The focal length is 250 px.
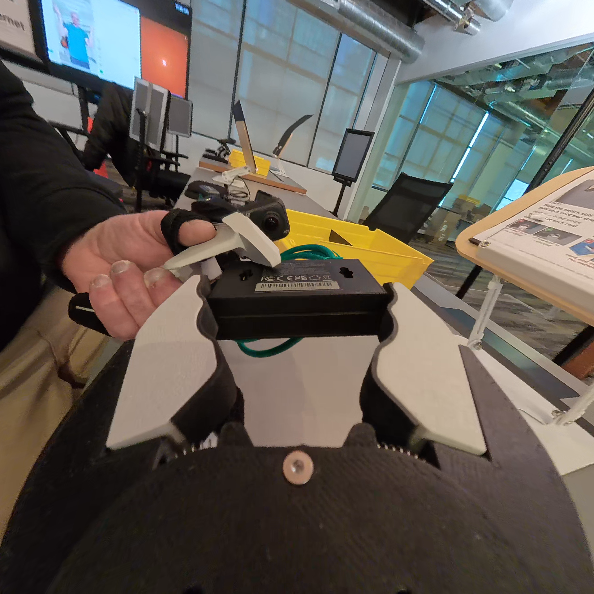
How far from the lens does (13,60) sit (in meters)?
0.501

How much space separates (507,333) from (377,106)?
5333mm

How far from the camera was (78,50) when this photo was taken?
8.069ft

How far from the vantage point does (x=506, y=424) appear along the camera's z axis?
62 mm

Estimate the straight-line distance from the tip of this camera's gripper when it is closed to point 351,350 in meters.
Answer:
0.240

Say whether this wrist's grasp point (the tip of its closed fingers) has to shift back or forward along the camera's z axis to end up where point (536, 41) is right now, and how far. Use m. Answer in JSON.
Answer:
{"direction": "forward", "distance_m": 2.276}

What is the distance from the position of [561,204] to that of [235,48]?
5.149m

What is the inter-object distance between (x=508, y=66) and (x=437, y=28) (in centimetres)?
111.9

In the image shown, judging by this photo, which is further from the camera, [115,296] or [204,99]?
[204,99]

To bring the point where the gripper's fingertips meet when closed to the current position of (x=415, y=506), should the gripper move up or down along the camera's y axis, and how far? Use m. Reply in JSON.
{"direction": "down", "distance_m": 0.048}

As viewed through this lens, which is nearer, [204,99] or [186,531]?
[186,531]

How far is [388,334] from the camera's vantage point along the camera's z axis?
0.097 meters

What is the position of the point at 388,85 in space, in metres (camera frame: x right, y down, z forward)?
(1.561, -3.617, 4.269)

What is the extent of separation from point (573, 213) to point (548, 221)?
0.026 meters

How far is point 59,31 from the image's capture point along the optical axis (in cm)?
237.0

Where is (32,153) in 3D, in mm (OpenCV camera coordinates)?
(-274, -149, 259)

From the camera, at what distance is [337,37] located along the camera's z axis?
4.011m

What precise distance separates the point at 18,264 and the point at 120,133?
2.169m

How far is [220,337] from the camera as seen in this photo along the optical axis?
122 millimetres

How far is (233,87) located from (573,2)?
13.026 feet

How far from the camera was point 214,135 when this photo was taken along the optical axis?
14.010 feet

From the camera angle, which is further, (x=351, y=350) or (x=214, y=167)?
(x=214, y=167)

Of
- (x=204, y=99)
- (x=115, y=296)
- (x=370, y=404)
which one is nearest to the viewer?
(x=370, y=404)

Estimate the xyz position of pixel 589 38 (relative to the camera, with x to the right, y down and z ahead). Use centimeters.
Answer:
(245.3, -216.8, 208.8)

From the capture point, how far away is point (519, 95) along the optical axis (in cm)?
385.4

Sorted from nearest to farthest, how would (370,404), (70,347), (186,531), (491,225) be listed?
1. (186,531)
2. (370,404)
3. (70,347)
4. (491,225)

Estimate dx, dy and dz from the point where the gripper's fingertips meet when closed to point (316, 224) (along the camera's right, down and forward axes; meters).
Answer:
(0.049, -0.171, 0.475)
